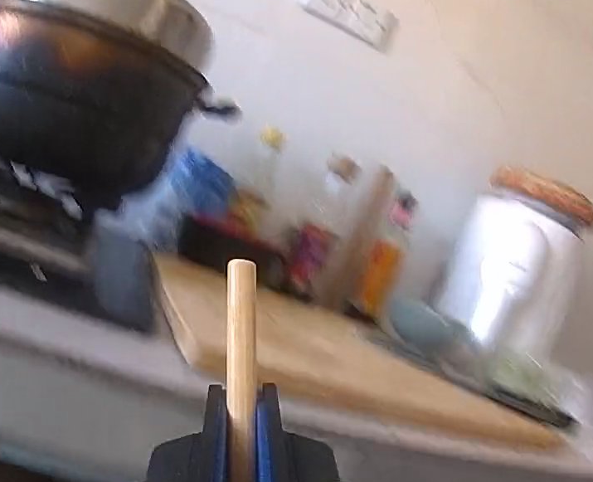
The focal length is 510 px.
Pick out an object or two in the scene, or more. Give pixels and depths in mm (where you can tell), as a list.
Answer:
- white canister (515,279): 759 mm
- black pot (75,97): 405 mm
- cutting board (324,362)

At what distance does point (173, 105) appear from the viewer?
48.9 cm

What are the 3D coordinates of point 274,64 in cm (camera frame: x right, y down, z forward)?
(-3.5, -31.2, 86.1)

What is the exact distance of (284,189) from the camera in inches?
35.03

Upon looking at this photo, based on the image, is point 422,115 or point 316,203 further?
point 422,115

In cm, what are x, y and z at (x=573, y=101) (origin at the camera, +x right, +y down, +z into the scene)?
(70.0, -35.5, 111.2)

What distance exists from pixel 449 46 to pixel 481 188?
11.99 inches

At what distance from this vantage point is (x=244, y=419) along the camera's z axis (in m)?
0.108

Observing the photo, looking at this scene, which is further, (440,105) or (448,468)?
(440,105)

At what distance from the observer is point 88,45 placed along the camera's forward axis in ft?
1.304

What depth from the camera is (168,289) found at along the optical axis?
44.7 cm

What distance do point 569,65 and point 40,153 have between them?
120.2cm

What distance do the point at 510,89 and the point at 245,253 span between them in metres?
0.755

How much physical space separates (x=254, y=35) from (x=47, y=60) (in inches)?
20.39

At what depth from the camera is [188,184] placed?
785mm

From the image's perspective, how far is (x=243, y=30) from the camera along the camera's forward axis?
83.7 centimetres

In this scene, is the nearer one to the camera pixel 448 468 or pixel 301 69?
pixel 448 468

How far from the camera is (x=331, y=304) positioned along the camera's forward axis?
926mm
